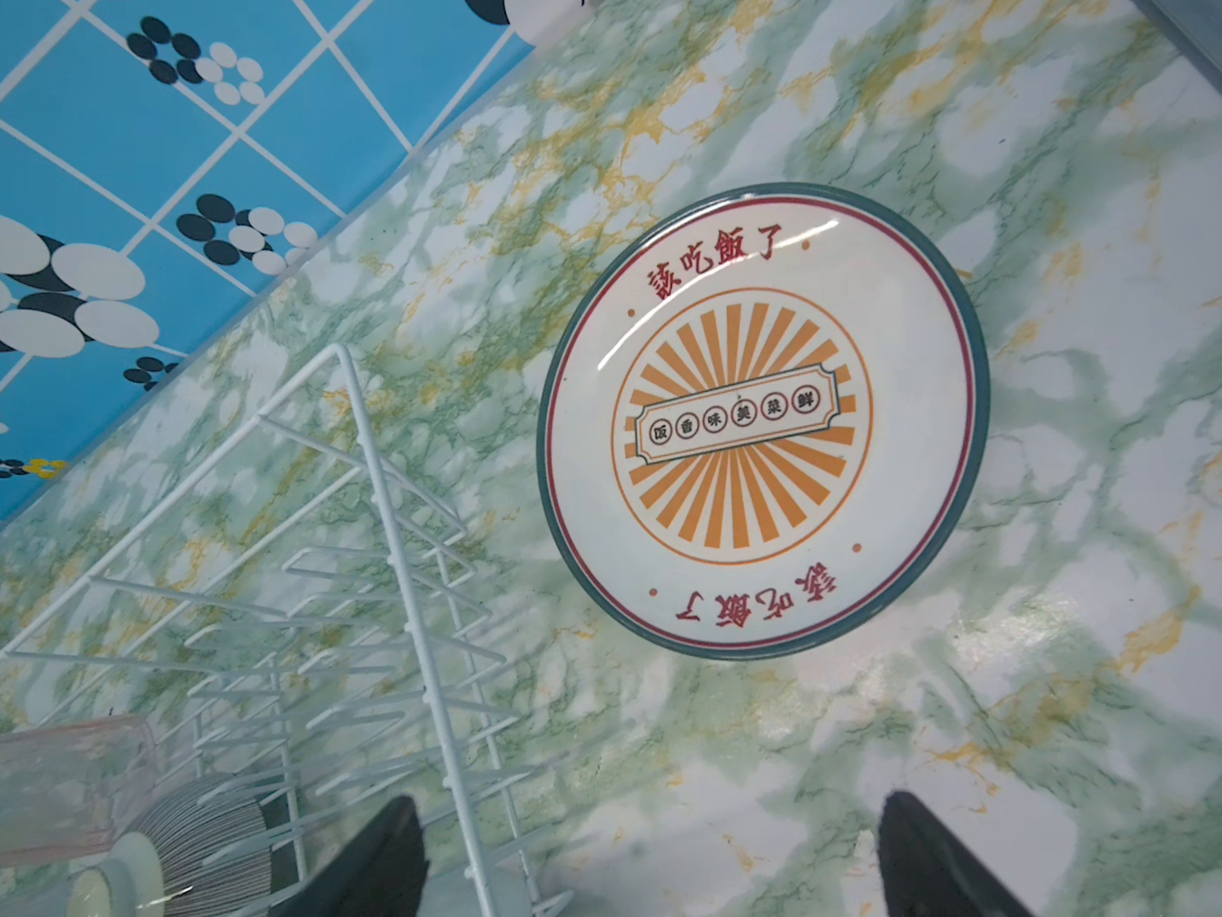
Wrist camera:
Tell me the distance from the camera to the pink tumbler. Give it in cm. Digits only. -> 33.4
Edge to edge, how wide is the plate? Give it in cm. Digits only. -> 19.6
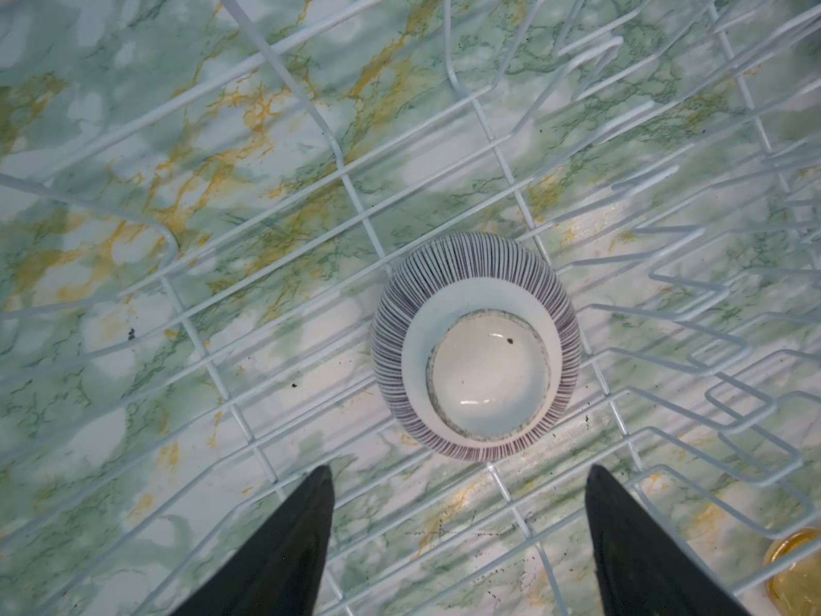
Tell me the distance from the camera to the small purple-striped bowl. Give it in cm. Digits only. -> 13.5
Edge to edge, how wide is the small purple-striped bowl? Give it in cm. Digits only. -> 9.7
